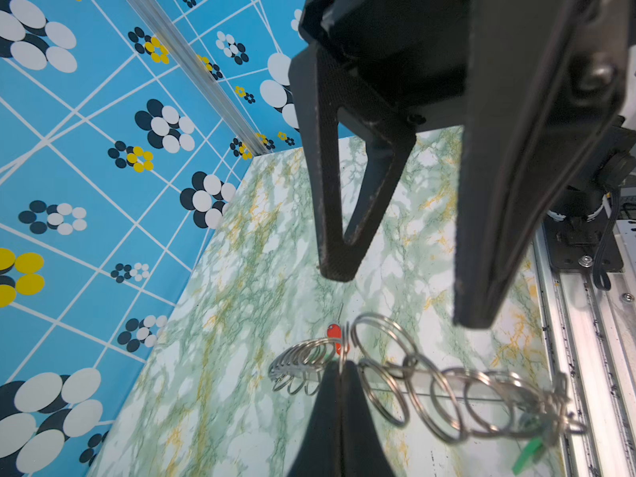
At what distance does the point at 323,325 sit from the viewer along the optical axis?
45.2 centimetres

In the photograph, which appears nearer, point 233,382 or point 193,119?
point 233,382

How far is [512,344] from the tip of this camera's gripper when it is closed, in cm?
32.8

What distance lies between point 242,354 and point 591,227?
22.04 inches

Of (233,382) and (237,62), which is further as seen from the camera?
(237,62)

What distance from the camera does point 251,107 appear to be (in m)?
0.787

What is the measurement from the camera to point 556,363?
0.951 feet

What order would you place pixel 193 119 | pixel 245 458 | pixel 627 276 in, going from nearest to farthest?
pixel 627 276 → pixel 245 458 → pixel 193 119

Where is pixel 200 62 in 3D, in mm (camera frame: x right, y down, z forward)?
(-309, -436, 703)

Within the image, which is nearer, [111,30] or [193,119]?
[111,30]

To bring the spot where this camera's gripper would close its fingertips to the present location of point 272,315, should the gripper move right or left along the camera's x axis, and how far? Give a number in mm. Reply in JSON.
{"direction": "left", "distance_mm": 88}

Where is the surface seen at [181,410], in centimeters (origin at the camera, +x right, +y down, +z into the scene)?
(-23.5, 27.8, 50.3)

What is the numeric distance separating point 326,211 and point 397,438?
0.346 m

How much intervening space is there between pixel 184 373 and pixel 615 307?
664mm

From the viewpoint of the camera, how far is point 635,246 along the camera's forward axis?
29.7 centimetres

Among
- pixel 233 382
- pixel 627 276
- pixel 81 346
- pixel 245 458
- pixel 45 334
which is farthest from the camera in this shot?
pixel 81 346

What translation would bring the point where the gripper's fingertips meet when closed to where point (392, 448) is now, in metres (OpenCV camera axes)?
(0.084, 0.189, 0.231)

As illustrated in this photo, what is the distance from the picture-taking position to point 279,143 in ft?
2.879

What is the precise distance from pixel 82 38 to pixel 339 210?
2.409 feet

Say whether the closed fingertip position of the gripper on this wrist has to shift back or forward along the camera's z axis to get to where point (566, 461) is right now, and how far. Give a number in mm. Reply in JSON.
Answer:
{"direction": "forward", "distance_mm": 158}

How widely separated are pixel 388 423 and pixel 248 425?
0.218 m

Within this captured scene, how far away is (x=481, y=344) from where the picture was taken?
0.332 meters

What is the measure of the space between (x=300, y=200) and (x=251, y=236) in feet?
0.468

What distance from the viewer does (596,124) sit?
6.3 centimetres

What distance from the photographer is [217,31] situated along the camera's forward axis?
24.81 inches

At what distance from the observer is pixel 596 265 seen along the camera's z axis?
29.7 centimetres

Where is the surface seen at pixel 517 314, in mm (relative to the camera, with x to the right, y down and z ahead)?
(256, 91, 328)
